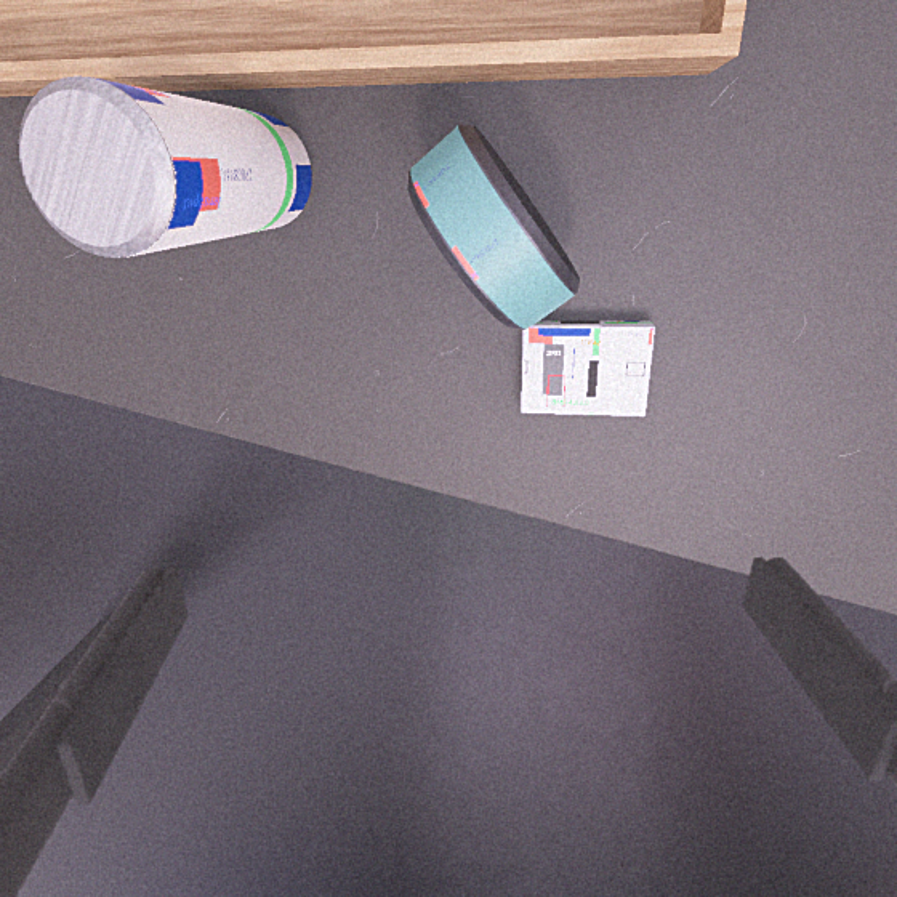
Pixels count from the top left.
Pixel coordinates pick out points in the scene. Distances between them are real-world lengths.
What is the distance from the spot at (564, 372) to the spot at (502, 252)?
10.2 cm
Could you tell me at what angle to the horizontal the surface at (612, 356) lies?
0°
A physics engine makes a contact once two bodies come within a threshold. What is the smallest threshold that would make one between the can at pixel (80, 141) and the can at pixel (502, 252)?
5.8 cm
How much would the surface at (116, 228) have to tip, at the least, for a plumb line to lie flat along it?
90°
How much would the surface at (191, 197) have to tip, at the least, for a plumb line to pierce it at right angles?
90°
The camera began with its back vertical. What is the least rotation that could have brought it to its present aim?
65°
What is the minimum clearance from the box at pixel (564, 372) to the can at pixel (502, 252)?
1.3 cm
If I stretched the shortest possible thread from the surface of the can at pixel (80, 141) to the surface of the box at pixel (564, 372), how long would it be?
12.6 cm
